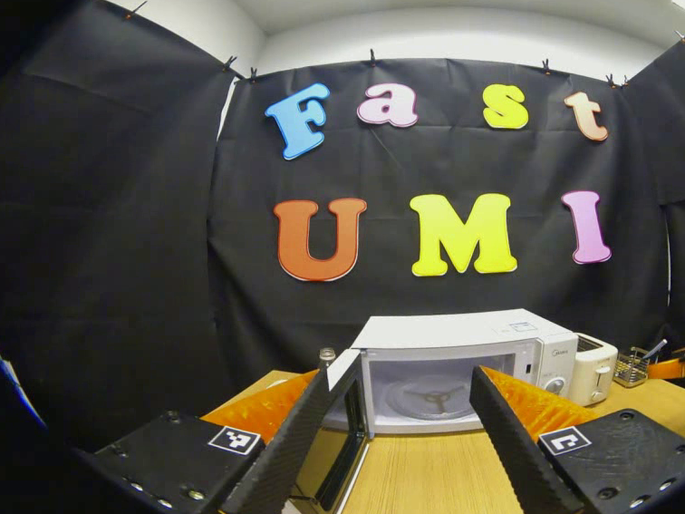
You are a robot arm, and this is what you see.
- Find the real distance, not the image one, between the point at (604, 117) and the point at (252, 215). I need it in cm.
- About 146.9 centimetres.
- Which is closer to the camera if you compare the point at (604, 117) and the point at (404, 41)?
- The point at (604, 117).
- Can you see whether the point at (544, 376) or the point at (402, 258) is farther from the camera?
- The point at (402, 258).
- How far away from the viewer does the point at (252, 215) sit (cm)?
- About 95.5 centimetres.
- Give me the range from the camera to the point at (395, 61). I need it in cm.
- About 93.7 centimetres.
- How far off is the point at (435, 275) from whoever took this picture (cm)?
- About 85.7 centimetres.
